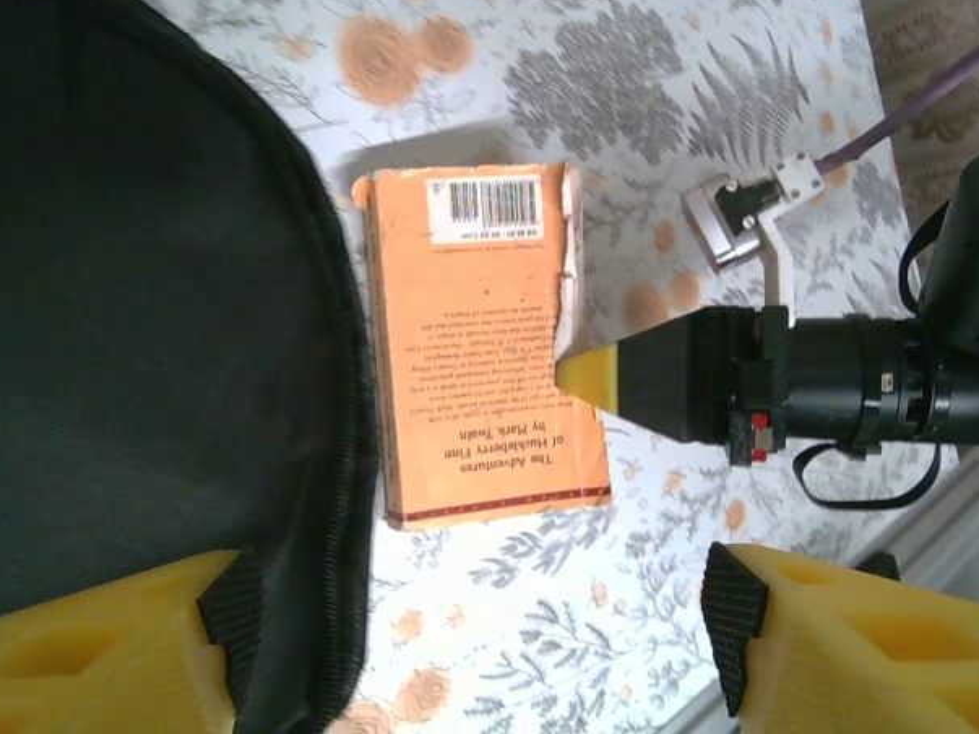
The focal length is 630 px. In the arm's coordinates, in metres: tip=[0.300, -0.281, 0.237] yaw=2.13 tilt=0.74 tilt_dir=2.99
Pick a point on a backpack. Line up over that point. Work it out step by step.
Backpack: pixel (161, 384)
Going straight down, the gripper lands at: (294, 490)
Offset right in the image: about -0.036 m
Offset up in the image: about 0.032 m
Image right, in the arm's axes = (cos(yaw), sin(yaw)) = (cos(2.13), sin(2.13)) = (-0.531, 0.848)
Image up, in the arm's axes = (-sin(yaw), cos(yaw)) = (-0.848, -0.531)
Move = offset right * image right + offset up * image up = -0.036 * (-0.531, 0.848) + 0.032 * (-0.848, -0.531) = (-0.008, -0.048) m
Goal = tip + move = (0.300, -0.281) + (-0.008, -0.048) = (0.292, -0.329) m
Length of the move = sqrt((-0.008)^2 + (-0.048)^2) = 0.049 m
Already lined up (within 0.02 m)? 0.049 >= 0.02, so no
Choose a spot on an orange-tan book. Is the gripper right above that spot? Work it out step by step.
Orange-tan book: pixel (474, 247)
Going straight down, the gripper lands at: (294, 490)
Offset right in the image: about 0.107 m
Offset up in the image: about 0.101 m
Image right, in the arm's axes = (cos(yaw), sin(yaw)) = (cos(2.13), sin(2.13)) = (-0.531, 0.848)
Image up, in the arm's axes = (-sin(yaw), cos(yaw)) = (-0.848, -0.531)
Move = offset right * image right + offset up * image up = 0.107 * (-0.531, 0.848) + 0.101 * (-0.848, -0.531) = (-0.142, 0.037) m
Goal = tip + move = (0.300, -0.281) + (-0.142, 0.037) = (0.158, -0.244) m
Length of the move = sqrt((-0.142)^2 + 0.037^2) = 0.147 m
Lined up (within 0.02 m)? 0.147 >= 0.02, so no
